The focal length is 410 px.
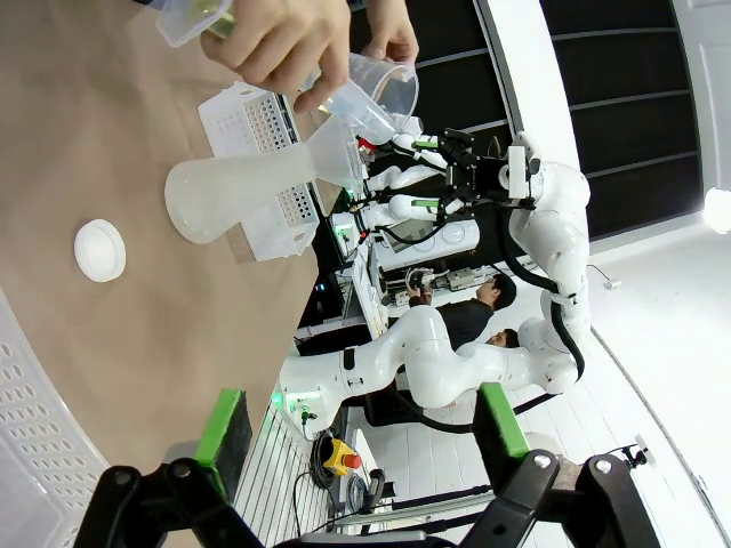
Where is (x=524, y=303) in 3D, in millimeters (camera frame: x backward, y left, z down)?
(-4086, -1673, 225)

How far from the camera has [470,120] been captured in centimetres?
400.6

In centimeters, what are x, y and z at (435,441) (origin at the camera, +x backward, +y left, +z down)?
(-300.1, -55.3, 123.2)

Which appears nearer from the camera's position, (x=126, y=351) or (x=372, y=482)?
(x=126, y=351)

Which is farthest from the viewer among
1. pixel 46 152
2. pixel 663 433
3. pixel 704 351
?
pixel 704 351

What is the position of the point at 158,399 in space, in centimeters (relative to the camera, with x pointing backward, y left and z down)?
(-33.5, 18.7, 10.7)

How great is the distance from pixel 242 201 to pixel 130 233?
0.429 ft

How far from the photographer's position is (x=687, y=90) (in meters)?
3.254

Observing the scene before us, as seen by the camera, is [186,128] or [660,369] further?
[660,369]

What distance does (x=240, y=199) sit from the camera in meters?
0.436

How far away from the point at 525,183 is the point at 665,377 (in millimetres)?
2900

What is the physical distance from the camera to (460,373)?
33.08 inches

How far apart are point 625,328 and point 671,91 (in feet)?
8.970

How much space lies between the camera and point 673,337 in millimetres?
2741

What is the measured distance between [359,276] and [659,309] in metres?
2.922

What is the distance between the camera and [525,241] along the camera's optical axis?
2.257 feet

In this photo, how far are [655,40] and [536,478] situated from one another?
504.4 centimetres

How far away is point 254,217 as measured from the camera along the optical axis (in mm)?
616

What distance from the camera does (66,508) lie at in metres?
0.186

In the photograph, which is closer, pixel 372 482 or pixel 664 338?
pixel 372 482

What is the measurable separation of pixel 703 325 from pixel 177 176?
12.604 ft

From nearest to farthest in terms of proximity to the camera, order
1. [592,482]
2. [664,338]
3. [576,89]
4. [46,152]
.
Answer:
[592,482] → [46,152] → [664,338] → [576,89]

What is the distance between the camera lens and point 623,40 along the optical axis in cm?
318.2
